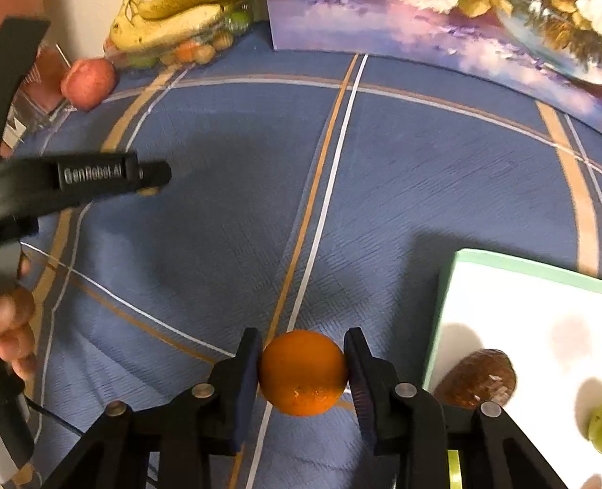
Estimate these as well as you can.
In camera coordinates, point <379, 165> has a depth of 18.5 centimeters.
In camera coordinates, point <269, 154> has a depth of 20.2 centimeters.
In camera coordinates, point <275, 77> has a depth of 24.3 centimeters.
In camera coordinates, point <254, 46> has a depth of 28.1 centimeters.
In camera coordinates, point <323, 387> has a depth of 9.5 centimeters.
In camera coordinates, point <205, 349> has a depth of 15.7 centimeters.
